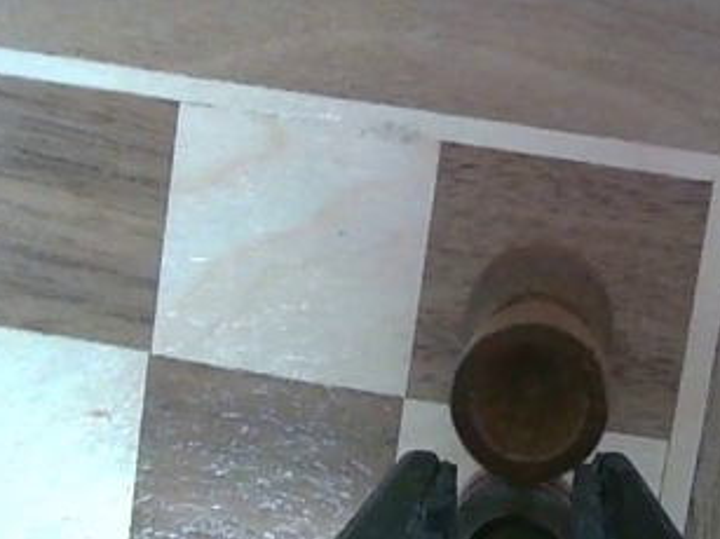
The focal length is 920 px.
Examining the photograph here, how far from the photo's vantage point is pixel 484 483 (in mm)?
103

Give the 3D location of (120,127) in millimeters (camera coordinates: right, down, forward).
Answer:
(-27, -17, 111)

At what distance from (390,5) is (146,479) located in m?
0.063

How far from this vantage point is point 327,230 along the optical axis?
0.107 m

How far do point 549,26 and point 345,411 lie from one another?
1.97 inches

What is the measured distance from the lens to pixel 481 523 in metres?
0.096

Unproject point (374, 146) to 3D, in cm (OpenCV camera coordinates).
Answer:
(0.2, -1.4, 10.4)

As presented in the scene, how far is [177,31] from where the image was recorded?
107 millimetres

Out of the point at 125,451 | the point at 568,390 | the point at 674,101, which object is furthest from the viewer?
the point at 125,451

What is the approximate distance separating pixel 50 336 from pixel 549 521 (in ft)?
0.205

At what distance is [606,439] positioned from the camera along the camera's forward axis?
10.4 cm

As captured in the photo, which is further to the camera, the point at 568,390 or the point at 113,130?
the point at 113,130

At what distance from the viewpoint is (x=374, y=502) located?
80 millimetres

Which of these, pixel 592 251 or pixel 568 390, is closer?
pixel 568 390

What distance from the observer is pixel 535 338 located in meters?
0.074

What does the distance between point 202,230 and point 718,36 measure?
0.205ft

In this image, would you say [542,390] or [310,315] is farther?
[310,315]

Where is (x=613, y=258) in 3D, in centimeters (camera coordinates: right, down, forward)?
(2.8, -0.1, 10.1)

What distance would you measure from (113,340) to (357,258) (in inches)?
1.22

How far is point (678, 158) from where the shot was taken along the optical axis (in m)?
0.097

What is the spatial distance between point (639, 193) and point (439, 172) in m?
0.022

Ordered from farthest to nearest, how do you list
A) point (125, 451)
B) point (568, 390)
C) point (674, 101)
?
point (125, 451) → point (674, 101) → point (568, 390)

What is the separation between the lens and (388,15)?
0.101 m
